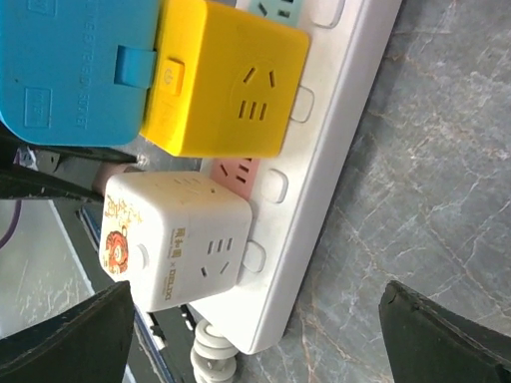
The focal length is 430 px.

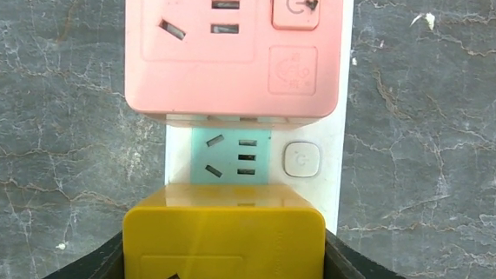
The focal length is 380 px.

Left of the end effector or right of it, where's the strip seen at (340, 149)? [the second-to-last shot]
right
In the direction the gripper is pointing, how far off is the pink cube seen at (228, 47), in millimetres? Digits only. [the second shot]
13
